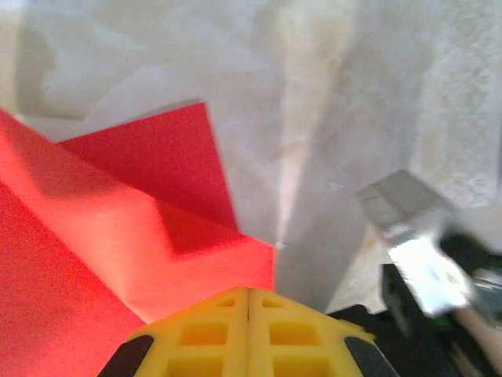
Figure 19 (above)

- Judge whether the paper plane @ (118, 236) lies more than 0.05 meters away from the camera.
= yes
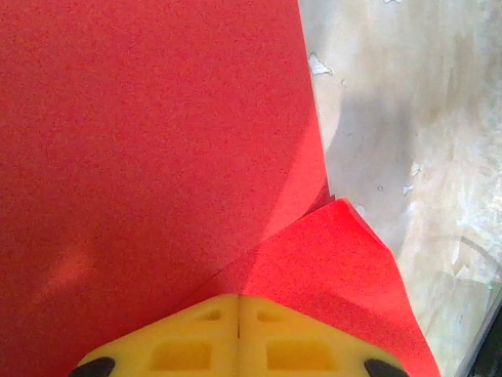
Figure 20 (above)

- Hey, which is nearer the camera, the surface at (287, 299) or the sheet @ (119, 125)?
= sheet @ (119, 125)
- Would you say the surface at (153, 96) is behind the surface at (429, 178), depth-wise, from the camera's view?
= no
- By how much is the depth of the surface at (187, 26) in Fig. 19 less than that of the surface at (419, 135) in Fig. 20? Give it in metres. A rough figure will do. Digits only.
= 0.06
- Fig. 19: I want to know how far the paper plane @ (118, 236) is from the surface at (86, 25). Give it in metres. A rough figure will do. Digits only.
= 0.06
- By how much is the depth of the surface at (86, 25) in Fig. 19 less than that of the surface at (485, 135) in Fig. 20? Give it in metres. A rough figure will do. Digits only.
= 0.16
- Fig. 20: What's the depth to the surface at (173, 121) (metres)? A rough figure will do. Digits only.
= 0.08
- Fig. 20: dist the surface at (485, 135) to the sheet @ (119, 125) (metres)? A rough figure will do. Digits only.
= 0.25
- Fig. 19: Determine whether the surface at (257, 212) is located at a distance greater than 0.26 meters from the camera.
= no
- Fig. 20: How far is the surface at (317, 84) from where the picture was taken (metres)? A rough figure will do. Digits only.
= 0.12
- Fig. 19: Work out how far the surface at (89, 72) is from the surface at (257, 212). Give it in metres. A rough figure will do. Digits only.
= 0.09
